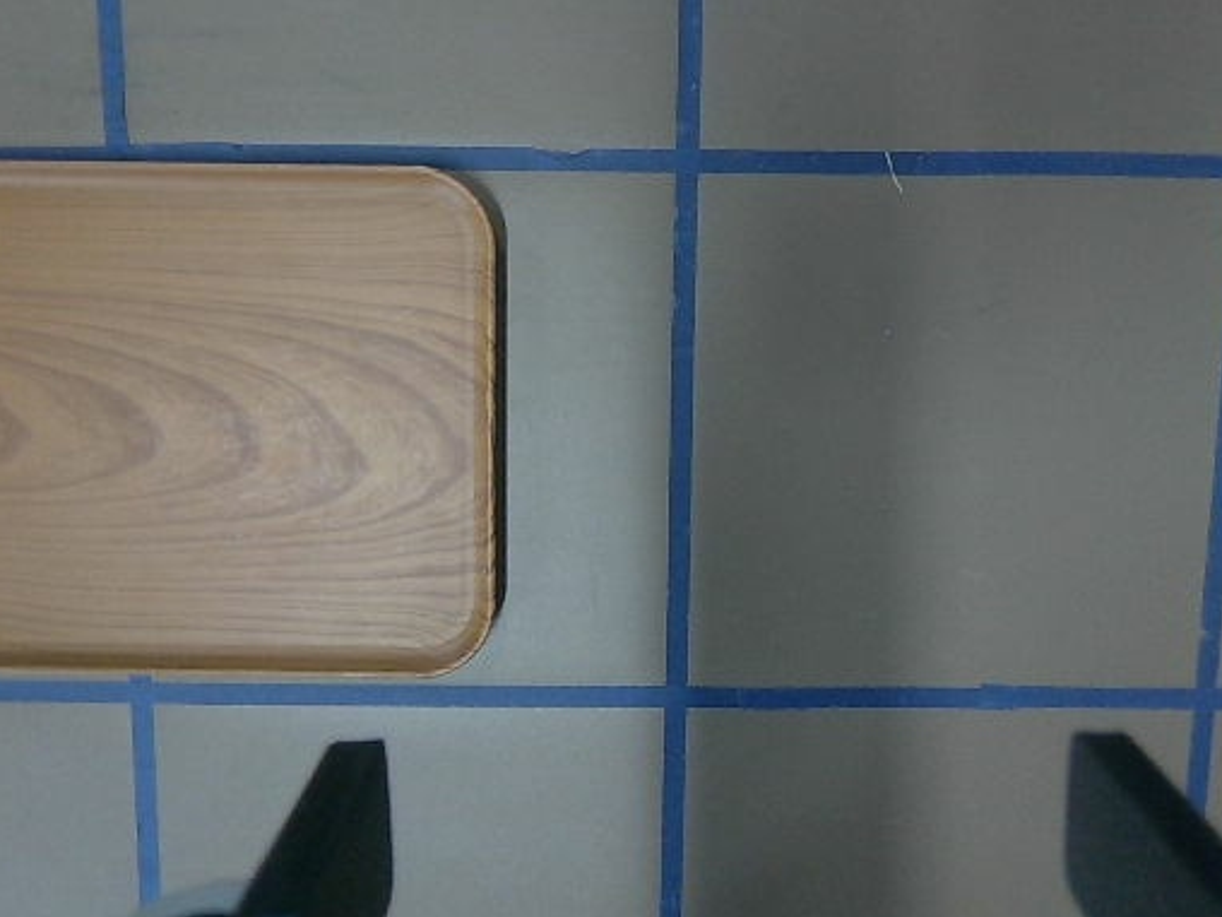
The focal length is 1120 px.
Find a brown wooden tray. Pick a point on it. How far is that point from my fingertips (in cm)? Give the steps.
Where the fingertips would meet: pixel (720, 765), depth ≈ 16.0 cm
Brown wooden tray: pixel (176, 403), depth ≈ 48.8 cm
Ahead = object depth - fingertip depth = 48.8 - 16.0 = 32.8 cm
Right of the fingertips ≈ -21.2 cm
Down from the fingertips ≈ -4.1 cm
Total distance = √(ahead² + right² + down²) = √(32.8² + (-21.2)² + (-4.1)²) = 39.3 cm
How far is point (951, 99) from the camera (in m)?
0.475
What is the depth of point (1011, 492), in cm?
49.6
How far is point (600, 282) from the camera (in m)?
0.484
